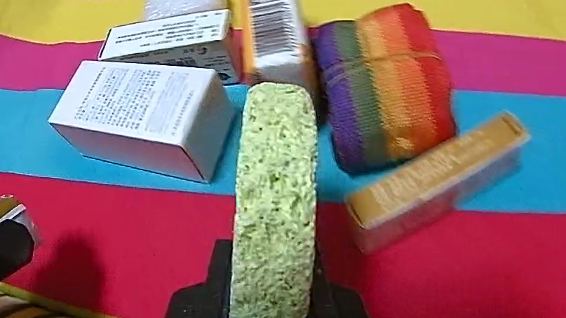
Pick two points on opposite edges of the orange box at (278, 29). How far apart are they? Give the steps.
Real span ≈ 2.4 cm
Edges: (246, 36), (304, 25)
Span in pixels = √((304 − 246)² + (36 − 25)²) = 59 px
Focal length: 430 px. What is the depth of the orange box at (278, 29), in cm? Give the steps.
Distance from the camera = focal length × real span ÷ span in pixels = 430 × 2.4 ÷ 59 = 17.5 cm
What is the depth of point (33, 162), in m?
0.232
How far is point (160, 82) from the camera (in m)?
0.192
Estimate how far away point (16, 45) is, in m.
0.282
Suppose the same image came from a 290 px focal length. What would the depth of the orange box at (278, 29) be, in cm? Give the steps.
Distance from the camera = focal length × real span ÷ span in pixels = 290 × 2.4 ÷ 59 = 11.8 cm
